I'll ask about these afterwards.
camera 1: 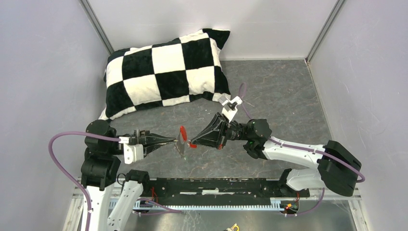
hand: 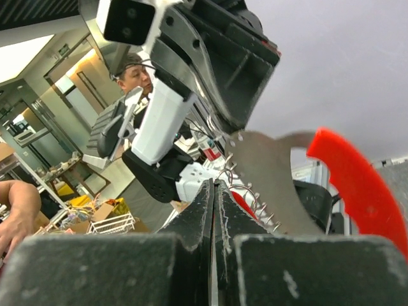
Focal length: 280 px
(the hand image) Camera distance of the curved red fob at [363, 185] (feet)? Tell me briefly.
The curved red fob at [363, 185] sits about 0.5 ft away.
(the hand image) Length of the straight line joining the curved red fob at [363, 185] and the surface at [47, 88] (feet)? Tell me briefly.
Around 18.4 ft.
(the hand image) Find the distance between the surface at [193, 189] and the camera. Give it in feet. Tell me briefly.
Close to 1.6 ft.
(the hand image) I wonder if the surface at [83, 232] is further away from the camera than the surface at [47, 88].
No
